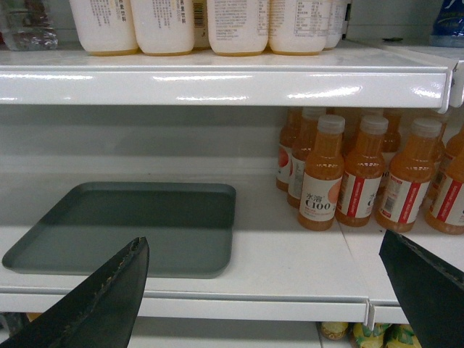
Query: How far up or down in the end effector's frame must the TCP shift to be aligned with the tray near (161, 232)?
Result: down: 258 mm
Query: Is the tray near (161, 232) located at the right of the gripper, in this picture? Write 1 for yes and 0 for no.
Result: 0
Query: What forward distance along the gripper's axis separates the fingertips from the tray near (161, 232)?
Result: 307 mm
